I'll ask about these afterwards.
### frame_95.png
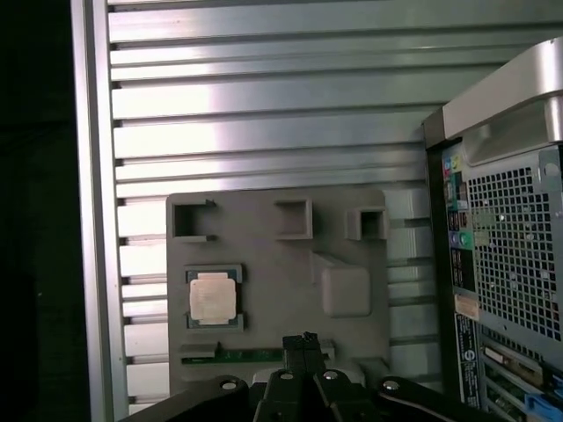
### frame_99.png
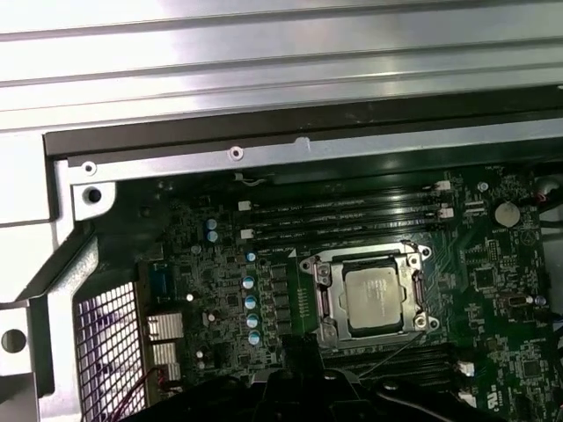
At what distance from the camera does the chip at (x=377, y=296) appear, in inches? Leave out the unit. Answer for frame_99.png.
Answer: 10.2
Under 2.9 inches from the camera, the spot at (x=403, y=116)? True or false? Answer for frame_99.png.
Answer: False.
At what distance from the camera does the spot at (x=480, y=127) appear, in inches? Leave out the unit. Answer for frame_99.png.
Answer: 4.8
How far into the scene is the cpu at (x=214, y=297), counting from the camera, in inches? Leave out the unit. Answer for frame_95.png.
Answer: 12.9
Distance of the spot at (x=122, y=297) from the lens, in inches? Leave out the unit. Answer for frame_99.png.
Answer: 8.2
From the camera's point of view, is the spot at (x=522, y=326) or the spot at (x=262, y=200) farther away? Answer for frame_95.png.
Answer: spot at (x=262, y=200)
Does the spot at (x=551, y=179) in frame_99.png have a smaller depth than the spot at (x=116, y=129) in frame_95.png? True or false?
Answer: True.
